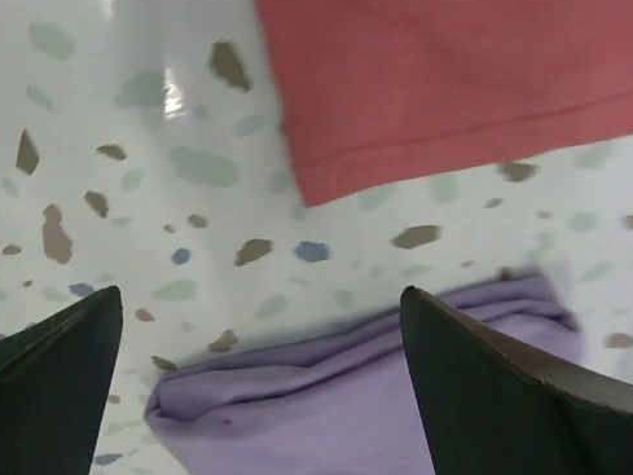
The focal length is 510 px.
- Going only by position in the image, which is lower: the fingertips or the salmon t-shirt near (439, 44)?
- In the image, the fingertips appear lower than the salmon t-shirt near (439, 44).
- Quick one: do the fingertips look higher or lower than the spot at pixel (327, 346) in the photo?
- The fingertips are higher in the photo.
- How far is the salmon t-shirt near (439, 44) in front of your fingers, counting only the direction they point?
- 0.074 m.
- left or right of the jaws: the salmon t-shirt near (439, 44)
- Easy: right.
